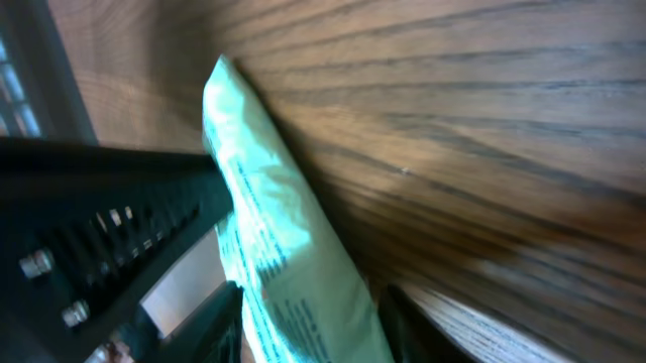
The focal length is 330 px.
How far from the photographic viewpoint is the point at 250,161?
107 mm

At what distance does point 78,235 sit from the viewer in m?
0.097

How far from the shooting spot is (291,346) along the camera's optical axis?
0.086 m

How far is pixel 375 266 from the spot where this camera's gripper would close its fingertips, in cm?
2.6

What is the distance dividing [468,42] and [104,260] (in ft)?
0.396

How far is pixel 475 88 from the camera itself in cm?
7.0

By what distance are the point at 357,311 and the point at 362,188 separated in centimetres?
3.6

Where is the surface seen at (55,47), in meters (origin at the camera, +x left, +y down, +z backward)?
(0.269, -0.134, -0.328)

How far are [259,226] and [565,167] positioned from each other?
0.077 meters

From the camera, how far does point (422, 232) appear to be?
0.303 feet

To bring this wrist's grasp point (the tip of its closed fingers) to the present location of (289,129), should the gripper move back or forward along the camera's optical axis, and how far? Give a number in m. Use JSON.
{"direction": "forward", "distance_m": 0.024}

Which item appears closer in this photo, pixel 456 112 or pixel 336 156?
pixel 456 112

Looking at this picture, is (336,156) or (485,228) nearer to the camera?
(485,228)

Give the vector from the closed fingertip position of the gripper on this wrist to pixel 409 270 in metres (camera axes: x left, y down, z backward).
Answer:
(-0.028, -0.007, -0.006)

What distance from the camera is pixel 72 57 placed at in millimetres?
316

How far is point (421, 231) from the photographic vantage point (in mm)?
93

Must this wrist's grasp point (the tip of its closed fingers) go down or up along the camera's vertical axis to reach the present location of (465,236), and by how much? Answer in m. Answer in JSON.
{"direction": "up", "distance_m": 0.020}

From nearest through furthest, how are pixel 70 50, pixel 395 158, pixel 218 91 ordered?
pixel 395 158
pixel 218 91
pixel 70 50

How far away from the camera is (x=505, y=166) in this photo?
7.1 centimetres

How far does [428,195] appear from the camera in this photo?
0.286ft

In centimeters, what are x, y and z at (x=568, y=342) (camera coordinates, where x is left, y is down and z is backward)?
(-5.7, 3.7, -7.4)

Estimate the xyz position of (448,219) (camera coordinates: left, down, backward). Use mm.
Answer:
(-34, 10, -85)

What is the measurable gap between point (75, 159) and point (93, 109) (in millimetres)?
264

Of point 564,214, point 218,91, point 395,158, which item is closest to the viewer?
point 564,214

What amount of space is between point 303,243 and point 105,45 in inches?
9.31

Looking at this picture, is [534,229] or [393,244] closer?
[534,229]
